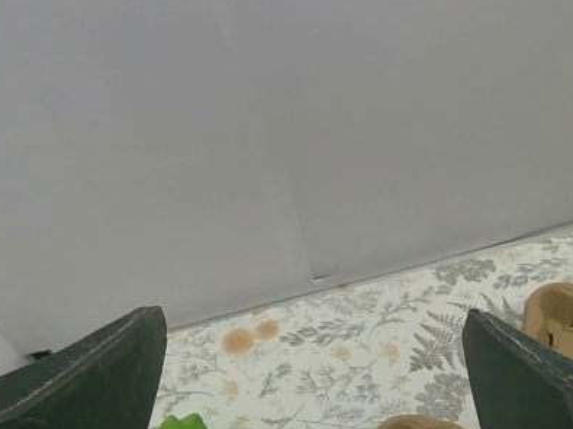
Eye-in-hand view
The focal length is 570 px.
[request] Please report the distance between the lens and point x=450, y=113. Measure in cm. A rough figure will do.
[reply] 63 cm
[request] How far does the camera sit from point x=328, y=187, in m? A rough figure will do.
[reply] 0.67 m
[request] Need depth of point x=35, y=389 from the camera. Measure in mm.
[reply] 91 mm
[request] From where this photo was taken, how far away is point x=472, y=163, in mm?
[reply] 678 mm
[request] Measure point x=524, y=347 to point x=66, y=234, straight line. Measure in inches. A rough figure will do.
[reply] 24 in
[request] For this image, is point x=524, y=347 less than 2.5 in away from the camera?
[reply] no
